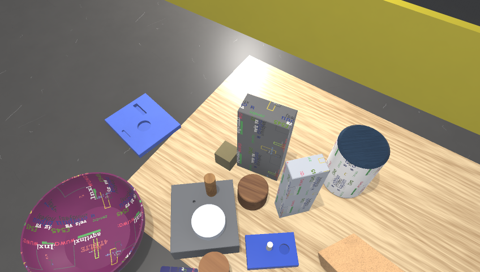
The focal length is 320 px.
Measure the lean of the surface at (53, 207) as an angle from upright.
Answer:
Approximately 24 deg.
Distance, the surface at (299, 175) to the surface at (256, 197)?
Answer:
Approximately 4.5 in.
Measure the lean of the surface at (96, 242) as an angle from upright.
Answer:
Approximately 90 deg.
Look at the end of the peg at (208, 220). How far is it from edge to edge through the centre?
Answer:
Approximately 1.9 in.
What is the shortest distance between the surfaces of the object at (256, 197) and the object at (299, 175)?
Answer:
Approximately 0.5 in.
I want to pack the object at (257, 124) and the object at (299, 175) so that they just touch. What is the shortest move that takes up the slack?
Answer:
Approximately 1.4 in.
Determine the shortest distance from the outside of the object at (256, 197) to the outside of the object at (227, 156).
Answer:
Approximately 1.4 in.
